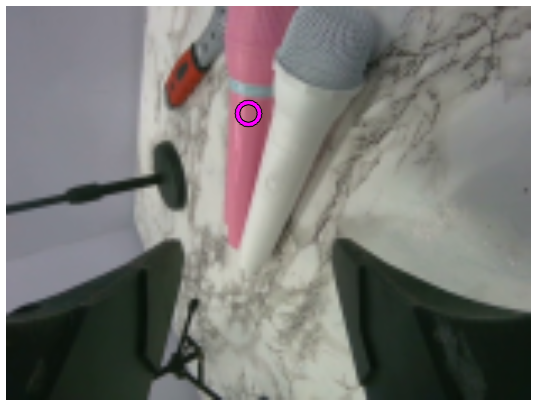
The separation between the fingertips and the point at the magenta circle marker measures 11.6 cm.
